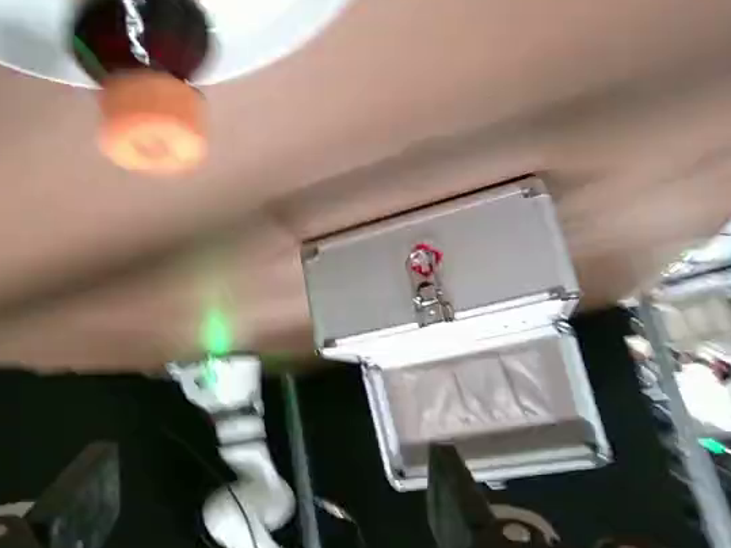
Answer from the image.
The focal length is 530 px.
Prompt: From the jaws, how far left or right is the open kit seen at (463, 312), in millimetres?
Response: 147 millimetres to the right.

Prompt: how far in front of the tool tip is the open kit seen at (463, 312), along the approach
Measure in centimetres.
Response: Approximately 33 centimetres.

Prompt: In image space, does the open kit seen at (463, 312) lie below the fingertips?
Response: No.

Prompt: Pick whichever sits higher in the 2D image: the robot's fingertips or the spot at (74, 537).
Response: The robot's fingertips.

